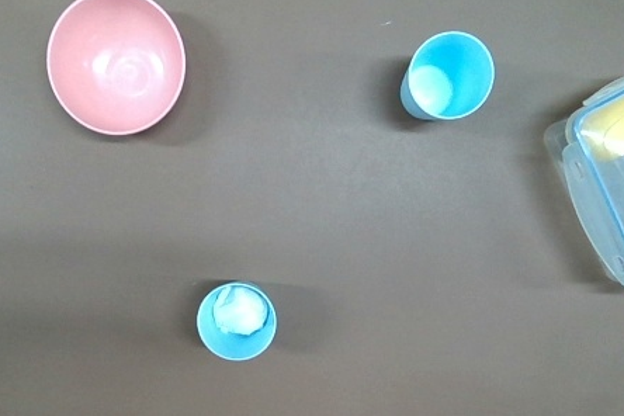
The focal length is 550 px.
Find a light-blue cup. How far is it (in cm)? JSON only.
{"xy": [447, 82], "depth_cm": 55.3}
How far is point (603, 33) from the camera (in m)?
0.545
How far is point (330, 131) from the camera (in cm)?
56.9
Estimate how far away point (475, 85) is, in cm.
51.6
